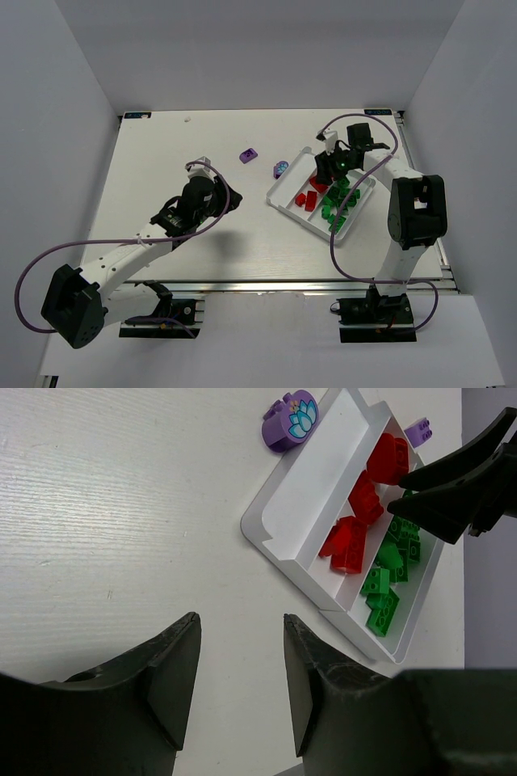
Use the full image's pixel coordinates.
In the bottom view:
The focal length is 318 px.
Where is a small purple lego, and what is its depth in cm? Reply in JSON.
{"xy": [417, 432], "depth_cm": 48.7}
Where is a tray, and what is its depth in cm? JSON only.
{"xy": [314, 492], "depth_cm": 37.6}
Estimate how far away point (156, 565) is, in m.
0.272
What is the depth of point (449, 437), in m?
0.585
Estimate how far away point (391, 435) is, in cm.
40.5
